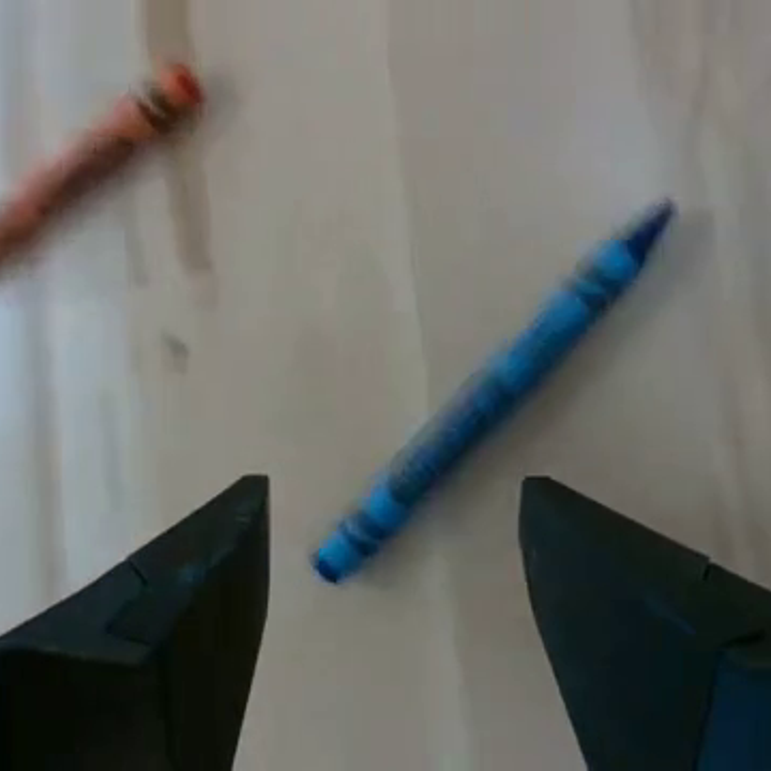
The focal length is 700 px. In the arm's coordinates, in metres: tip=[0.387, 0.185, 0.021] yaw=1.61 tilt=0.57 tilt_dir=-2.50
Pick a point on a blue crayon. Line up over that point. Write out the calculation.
Blue crayon: pixel (487, 399)
Going straight down, the gripper lands at: (441, 504)
Offset right in the image ≈ 0.010 m
Offset up in the image ≈ 0.020 m
Image right, in the arm's axes = (cos(yaw), sin(yaw)) = (cos(1.61), sin(1.61)) = (-0.039, 0.999)
Image up, in the arm's axes = (-sin(yaw), cos(yaw)) = (-0.999, -0.039)
Move = offset right × image right + offset up × image up = 0.010 × (-0.039, 0.999) + 0.020 × (-0.999, -0.039) = (-0.020, 0.009) m
Target = tip + move = (0.387, 0.185) + (-0.020, 0.009) = (0.367, 0.194) m
Distance to move = √((-0.020)² + 0.009²) = 0.022 m
Lined up already (within 0.02 m)? 0.022 ≥ 0.02, so no
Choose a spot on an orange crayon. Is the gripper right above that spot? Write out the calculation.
Orange crayon: pixel (157, 106)
Going straight down, the gripper lands at: (441, 504)
Offset right in the image ≈ -0.061 m
Offset up in the image ≈ 0.088 m
Image right, in the arm's axes = (cos(yaw), sin(yaw)) = (cos(1.61), sin(1.61)) = (-0.039, 0.999)
Image up, in the arm's axes = (-sin(yaw), cos(yaw)) = (-0.999, -0.039)
Move = offset right × image right + offset up × image up = -0.061 × (-0.039, 0.999) + 0.088 × (-0.999, -0.039) = (-0.086, -0.064) m
Target = tip + move = (0.387, 0.185) + (-0.086, -0.064) = (0.301, 0.121) m
Distance to move = √((-0.086)² + (-0.064)²) = 0.107 m
Lined up (within 0.02 m)? 0.107 ≥ 0.02, so no
